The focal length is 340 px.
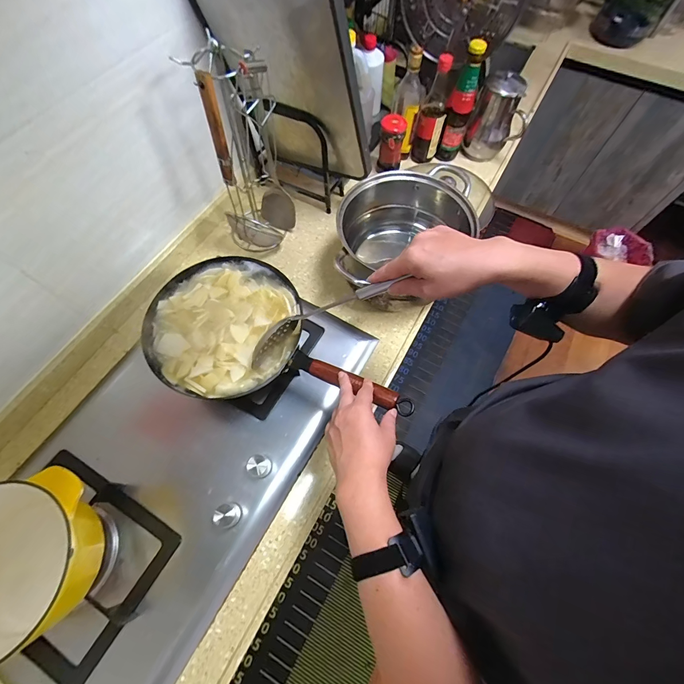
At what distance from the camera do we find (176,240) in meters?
0.80

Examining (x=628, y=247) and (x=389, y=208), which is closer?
(x=389, y=208)

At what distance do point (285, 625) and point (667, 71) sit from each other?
242.7 cm

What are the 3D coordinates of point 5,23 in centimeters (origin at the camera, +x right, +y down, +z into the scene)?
(-41.4, -39.2, 42.0)

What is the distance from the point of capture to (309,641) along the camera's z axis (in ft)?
3.92

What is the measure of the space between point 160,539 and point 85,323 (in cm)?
44.6

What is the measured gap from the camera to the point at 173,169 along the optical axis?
2.384ft

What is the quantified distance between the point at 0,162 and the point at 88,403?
44.5 cm

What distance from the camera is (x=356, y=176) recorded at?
0.82 m

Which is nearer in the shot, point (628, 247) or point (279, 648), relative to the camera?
point (279, 648)

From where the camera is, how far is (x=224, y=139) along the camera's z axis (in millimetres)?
588

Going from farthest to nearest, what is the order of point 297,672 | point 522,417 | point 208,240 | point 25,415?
point 297,672
point 208,240
point 25,415
point 522,417

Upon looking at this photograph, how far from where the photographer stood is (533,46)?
4.560 ft

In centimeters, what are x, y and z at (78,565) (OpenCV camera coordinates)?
(-37.0, 31.4, 48.0)

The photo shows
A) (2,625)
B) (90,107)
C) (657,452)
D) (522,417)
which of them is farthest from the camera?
(90,107)

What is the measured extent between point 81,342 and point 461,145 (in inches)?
43.15

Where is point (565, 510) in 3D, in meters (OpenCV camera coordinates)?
(0.165, 0.124, 0.251)

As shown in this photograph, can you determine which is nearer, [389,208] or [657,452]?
[657,452]

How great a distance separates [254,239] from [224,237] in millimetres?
77

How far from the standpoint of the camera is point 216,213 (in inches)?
33.82

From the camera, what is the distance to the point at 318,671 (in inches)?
46.02

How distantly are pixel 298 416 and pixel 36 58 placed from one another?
25.89 inches

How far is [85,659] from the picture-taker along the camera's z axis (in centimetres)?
51.4
